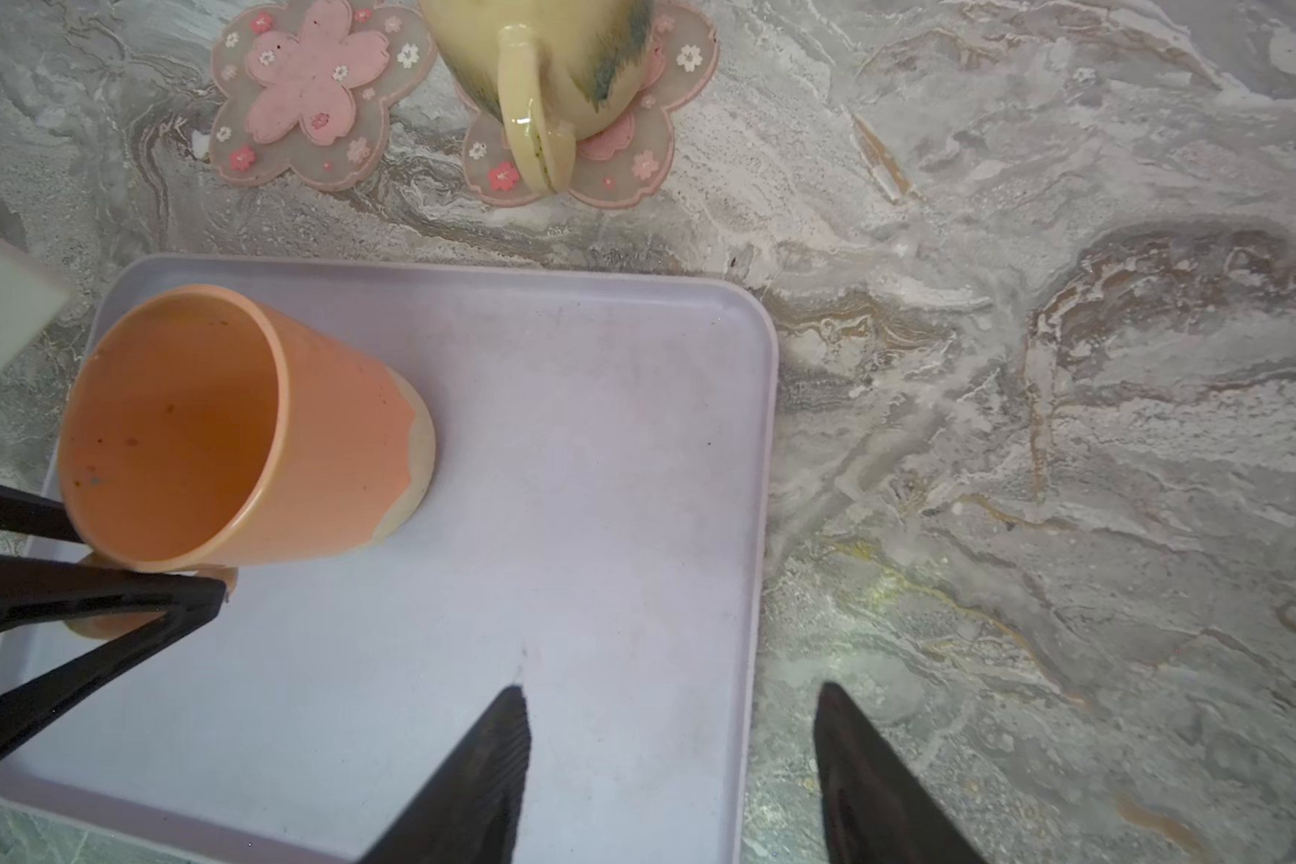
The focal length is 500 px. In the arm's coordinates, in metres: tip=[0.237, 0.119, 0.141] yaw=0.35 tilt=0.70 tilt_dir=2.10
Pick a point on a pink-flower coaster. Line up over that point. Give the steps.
Pink-flower coaster: pixel (317, 65)
Going straight down, the gripper lands at: (705, 618)
Gap right in the image ≈ -0.233 m
Gap up in the image ≈ 0.303 m
Image right, in the arm's axes = (cos(yaw), sin(yaw)) = (cos(0.35), sin(0.35)) = (0.939, 0.343)
Image up, in the arm's axes = (-sin(yaw), cos(yaw)) = (-0.343, 0.939)
Move = gap right × image right + gap up × image up = -0.233 × (0.939, 0.343) + 0.303 × (-0.343, 0.939) = (-0.323, 0.205) m
Target = tip + move = (0.237, 0.119) + (-0.323, 0.205) = (-0.086, 0.324) m
Length of the move = √((-0.323)² + 0.205²) = 0.383 m
Lined up before moving (within 0.02 m)? 0.383 ≥ 0.02, so no
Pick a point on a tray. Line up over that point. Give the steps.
Tray: pixel (567, 574)
Going straight down, the gripper lands at: (705, 618)
Gap right in the image ≈ -0.064 m
Gap up in the image ≈ 0.018 m
Image right, in the arm's axes = (cos(yaw), sin(yaw)) = (cos(0.35), sin(0.35)) = (0.939, 0.343)
Image up, in the arm's axes = (-sin(yaw), cos(yaw)) = (-0.343, 0.939)
Move = gap right × image right + gap up × image up = -0.064 × (0.939, 0.343) + 0.018 × (-0.343, 0.939) = (-0.066, -0.005) m
Target = tip + move = (0.237, 0.119) + (-0.066, -0.005) = (0.171, 0.114) m
Length of the move = √((-0.066)² + (-0.005)²) = 0.066 m
Lined up before moving (within 0.02 m)? 0.066 ≥ 0.02, so no
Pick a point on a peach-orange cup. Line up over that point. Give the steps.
Peach-orange cup: pixel (298, 476)
Going straight down, the gripper lands at: (705, 618)
Gap right in the image ≈ -0.132 m
Gap up in the image ≈ 0.052 m
Image right, in the arm's axes = (cos(yaw), sin(yaw)) = (cos(0.35), sin(0.35)) = (0.939, 0.343)
Image up, in the arm's axes = (-sin(yaw), cos(yaw)) = (-0.343, 0.939)
Move = gap right × image right + gap up × image up = -0.132 × (0.939, 0.343) + 0.052 × (-0.343, 0.939) = (-0.142, 0.004) m
Target = tip + move = (0.237, 0.119) + (-0.142, 0.004) = (0.095, 0.123) m
Length of the move = √((-0.142)² + 0.004²) = 0.142 m
Lined up before moving (within 0.02 m)? 0.142 ≥ 0.02, so no
